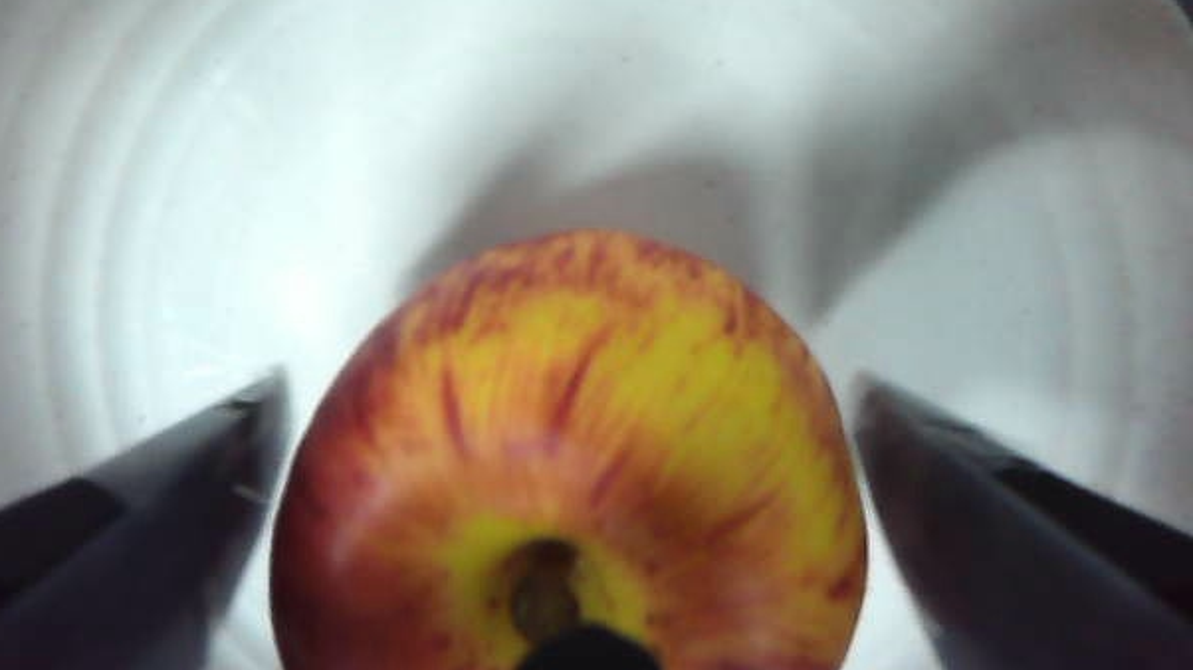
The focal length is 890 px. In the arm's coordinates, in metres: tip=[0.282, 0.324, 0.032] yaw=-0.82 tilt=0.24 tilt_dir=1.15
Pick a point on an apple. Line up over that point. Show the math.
Apple: at (571, 476)
Going straight down, the gripper lands at: (573, 398)
Error right in the image ≈ 0.005 m
Error up in the image ≈ 0.009 m, after correcting for the viewing angle (in raw pixels, the point is below the landing spot)
Image right, in the arm's axes = (cos(yaw), sin(yaw)) = (cos(-0.82), sin(-0.82)) = (0.682, -0.731)
Image up, in the arm's axes = (-sin(yaw), cos(yaw)) = (0.731, 0.682)
Move = error right × image right + error up × image up = 0.005 × (0.682, -0.731) + 0.009 × (0.731, 0.682) = (0.010, 0.002) m
Goal = tip + move = (0.282, 0.324) + (0.010, 0.002) = (0.292, 0.326) m
Length of the move = √(0.010² + 0.002²) = 0.010 m
Lined up before moving (within 0.02 m)? 0.010 < 0.02, so yes
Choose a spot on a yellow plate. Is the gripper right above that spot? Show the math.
Yellow plate: at (520, 12)
Going straight down, the gripper lands at: (573, 398)
Error right in the image ≈ -0.010 m
Error up in the image ≈ 0.057 m
Image right, in the arm's axes = (cos(yaw), sin(yaw)) = (cos(-0.82), sin(-0.82)) = (0.682, -0.731)
Image up, in the arm's axes = (-sin(yaw), cos(yaw)) = (0.731, 0.682)
Move = error right × image right + error up × image up = -0.010 × (0.682, -0.731) + 0.057 × (0.731, 0.682) = (0.035, 0.046) m
Goal = tip + move = (0.282, 0.324) + (0.035, 0.046) = (0.317, 0.370) m
Length of the move = √(0.035² + 0.046²) = 0.058 m
Lined up (within 0.02 m)? 0.058 ≥ 0.02, so no
